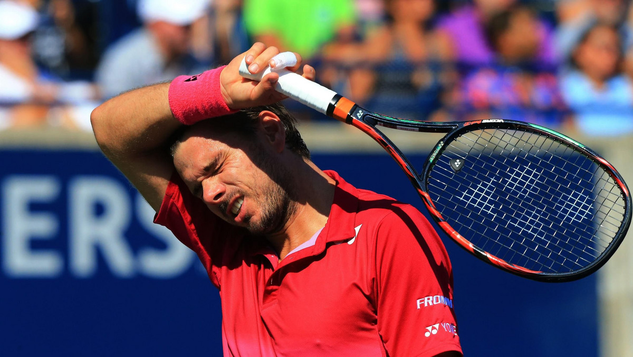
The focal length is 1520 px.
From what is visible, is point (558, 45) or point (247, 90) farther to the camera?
point (558, 45)

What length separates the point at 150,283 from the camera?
35.7 feet

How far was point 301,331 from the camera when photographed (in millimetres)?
4750

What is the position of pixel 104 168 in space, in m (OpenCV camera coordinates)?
(-1.55, -0.07, 11.05)

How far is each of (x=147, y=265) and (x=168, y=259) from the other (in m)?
0.16

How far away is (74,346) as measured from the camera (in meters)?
10.6

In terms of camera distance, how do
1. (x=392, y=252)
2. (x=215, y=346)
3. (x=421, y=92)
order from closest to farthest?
1. (x=392, y=252)
2. (x=215, y=346)
3. (x=421, y=92)

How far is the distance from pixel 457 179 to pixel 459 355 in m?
3.49

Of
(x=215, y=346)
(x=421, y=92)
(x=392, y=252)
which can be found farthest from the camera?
(x=421, y=92)

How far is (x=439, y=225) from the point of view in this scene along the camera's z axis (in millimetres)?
5125

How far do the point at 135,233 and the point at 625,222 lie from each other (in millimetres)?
6530

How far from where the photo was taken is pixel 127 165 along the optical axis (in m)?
5.61

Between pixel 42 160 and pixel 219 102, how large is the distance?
6257 millimetres

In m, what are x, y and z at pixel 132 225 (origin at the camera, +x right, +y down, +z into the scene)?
(-1.34, 0.34, 11.00)

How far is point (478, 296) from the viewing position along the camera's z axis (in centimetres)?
1148

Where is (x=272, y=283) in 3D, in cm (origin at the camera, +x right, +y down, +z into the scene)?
(-15, 36, 516)

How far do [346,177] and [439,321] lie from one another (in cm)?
689

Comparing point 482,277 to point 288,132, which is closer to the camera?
point 288,132

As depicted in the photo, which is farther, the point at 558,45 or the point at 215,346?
the point at 558,45

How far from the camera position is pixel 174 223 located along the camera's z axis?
568cm

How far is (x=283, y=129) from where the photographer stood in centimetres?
541

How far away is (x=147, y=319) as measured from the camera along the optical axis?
10.8 meters

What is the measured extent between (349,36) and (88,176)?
2.93m
